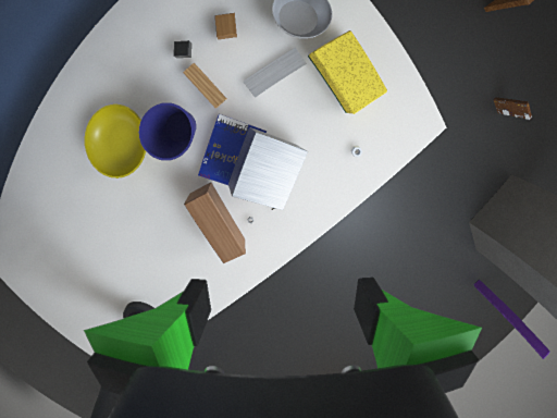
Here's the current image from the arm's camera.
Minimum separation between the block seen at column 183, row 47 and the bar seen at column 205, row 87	0.5 inches
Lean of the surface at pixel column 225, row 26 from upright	90 deg
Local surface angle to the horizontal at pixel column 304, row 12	0 deg
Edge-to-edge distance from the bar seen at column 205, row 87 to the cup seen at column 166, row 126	1.2 inches
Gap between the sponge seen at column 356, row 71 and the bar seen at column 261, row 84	0.4 inches
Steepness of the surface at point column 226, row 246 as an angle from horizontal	0 deg
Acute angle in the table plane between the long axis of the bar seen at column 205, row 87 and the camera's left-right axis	51 deg
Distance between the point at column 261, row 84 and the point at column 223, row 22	4.3 inches
